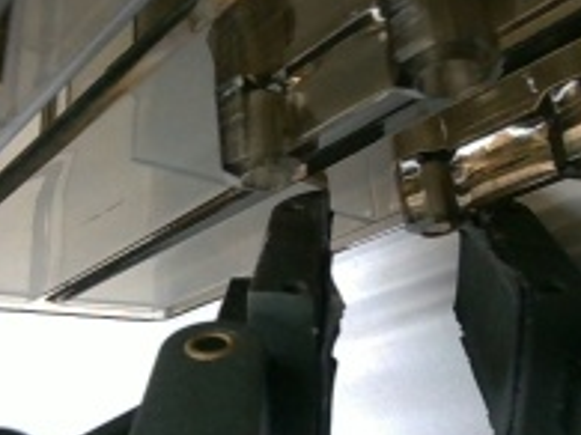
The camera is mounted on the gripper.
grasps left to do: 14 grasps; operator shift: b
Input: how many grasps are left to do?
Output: there are 14 grasps left to do.
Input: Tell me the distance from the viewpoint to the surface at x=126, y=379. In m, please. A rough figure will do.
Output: That's 0.19 m.
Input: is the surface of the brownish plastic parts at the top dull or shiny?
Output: shiny and see-through
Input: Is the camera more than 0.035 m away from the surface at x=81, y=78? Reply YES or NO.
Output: YES.
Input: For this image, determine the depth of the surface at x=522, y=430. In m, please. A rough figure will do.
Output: The depth is 0.07 m.
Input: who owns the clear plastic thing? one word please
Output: unknown
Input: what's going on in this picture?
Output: a dark two-fingered gripper is reaching up toward some clear and brownish see-through plastic parts, with a bright area behind it.
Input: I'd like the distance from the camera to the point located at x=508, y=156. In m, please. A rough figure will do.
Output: Depth: 0.08 m.
